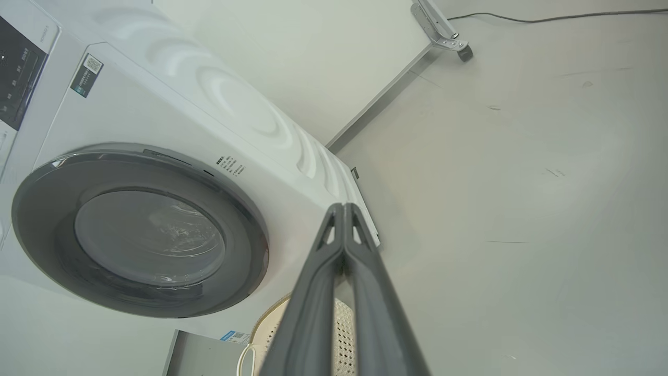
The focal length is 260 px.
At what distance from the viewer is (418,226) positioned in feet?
2.218

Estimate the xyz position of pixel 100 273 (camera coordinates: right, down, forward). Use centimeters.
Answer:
(-52.2, 14.4, 56.0)

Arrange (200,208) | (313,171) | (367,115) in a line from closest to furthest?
1. (200,208)
2. (313,171)
3. (367,115)

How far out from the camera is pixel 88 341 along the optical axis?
1.040m

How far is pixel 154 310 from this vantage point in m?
0.623

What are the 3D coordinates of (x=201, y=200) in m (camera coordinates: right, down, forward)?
(-0.256, -0.018, 0.498)

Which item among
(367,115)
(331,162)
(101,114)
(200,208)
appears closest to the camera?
(101,114)

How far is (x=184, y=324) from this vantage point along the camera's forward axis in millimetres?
749

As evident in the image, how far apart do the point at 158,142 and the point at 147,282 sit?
0.387 m

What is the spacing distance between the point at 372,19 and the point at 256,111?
0.584 meters

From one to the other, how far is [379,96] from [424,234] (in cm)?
69.1

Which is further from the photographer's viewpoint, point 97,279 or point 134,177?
point 97,279

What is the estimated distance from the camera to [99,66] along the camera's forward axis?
1.189 feet

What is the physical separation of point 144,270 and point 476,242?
0.788m

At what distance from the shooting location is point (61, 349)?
1.017 meters

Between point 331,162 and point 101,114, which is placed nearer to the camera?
point 101,114

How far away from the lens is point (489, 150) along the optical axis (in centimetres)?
63.2

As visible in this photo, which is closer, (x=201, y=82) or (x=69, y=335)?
(x=201, y=82)

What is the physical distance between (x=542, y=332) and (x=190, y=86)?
2.479 feet

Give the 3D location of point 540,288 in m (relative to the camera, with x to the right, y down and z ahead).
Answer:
(0.351, 0.133, 0.419)

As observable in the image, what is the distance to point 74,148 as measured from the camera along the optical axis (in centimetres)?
42.2

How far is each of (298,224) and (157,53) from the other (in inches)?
17.17

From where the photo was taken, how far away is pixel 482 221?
1.813ft
